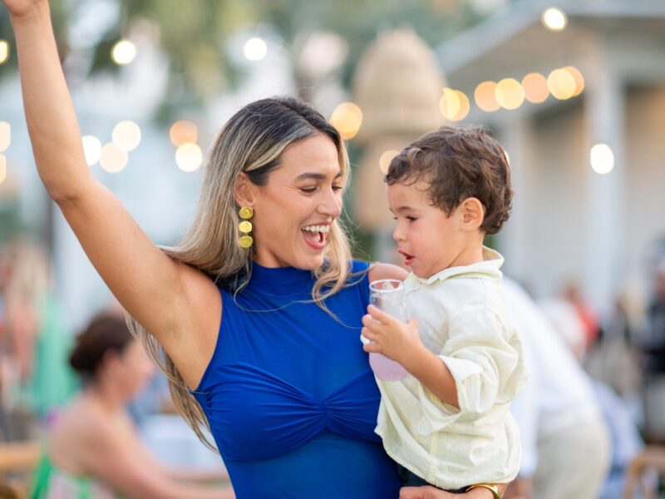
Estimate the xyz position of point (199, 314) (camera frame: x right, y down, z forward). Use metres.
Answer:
(-0.32, 0.15, 2.36)

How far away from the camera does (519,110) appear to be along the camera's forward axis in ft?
49.5

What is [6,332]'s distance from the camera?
7313mm

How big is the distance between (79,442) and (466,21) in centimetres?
1972

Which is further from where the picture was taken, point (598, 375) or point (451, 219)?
point (598, 375)

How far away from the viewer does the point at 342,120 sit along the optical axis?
8.59 m

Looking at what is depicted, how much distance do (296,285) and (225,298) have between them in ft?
0.58

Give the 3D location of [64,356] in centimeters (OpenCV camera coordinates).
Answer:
(-196, 78, 728)

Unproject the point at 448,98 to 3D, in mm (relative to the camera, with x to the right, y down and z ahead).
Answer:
(1187, -1545, 10178)

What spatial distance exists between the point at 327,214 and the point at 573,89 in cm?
1016

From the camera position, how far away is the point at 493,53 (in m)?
12.6

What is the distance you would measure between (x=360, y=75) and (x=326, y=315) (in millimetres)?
4465

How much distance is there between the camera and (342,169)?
2488 mm

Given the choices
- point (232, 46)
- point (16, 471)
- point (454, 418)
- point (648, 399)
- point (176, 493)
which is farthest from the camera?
point (232, 46)

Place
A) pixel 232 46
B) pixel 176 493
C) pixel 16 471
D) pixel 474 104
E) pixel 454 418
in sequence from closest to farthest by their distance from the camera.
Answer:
pixel 454 418, pixel 176 493, pixel 16 471, pixel 232 46, pixel 474 104

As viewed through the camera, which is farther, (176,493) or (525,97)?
(525,97)

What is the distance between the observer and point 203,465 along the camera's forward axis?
524cm

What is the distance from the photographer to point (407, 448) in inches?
84.2

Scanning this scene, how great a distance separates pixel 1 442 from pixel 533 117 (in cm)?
1099

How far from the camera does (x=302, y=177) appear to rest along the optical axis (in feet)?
7.77

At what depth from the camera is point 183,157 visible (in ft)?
23.5

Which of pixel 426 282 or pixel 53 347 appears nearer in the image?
pixel 426 282

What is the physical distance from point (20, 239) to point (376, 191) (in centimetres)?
364
